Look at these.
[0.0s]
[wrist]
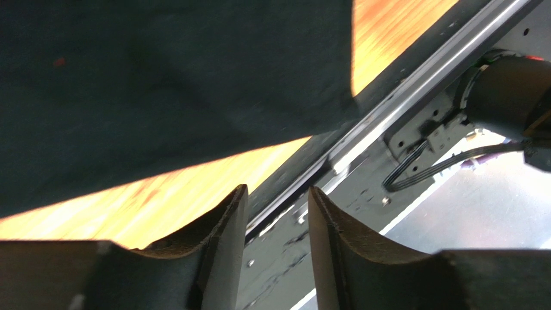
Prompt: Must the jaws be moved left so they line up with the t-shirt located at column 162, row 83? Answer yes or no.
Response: Yes

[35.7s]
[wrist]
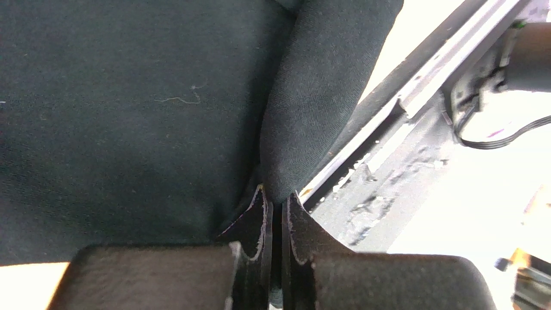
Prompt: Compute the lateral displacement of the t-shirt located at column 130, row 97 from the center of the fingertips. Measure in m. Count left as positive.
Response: 0.057

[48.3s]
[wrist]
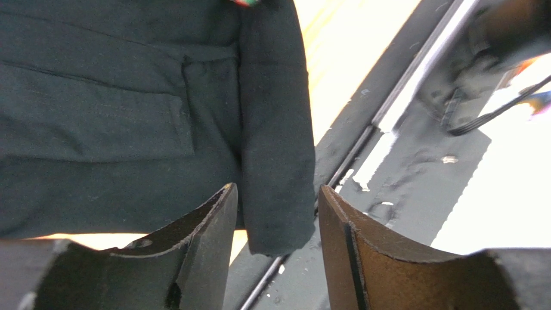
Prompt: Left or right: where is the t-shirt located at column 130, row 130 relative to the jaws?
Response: left

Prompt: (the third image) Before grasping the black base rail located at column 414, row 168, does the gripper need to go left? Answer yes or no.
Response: No

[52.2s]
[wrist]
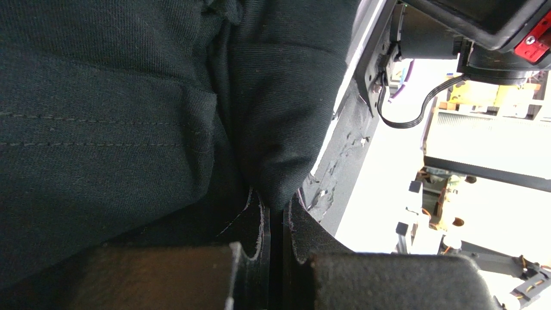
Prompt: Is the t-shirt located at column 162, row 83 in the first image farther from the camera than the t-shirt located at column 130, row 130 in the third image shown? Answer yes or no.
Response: No

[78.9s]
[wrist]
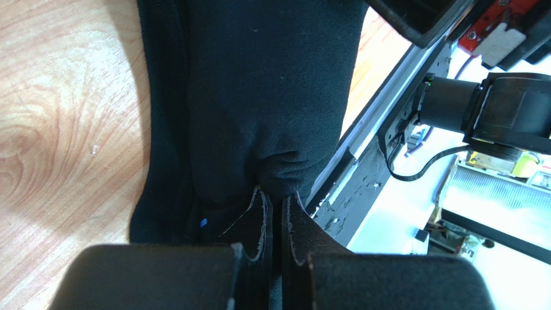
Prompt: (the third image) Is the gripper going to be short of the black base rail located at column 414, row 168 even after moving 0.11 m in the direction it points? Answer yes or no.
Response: No

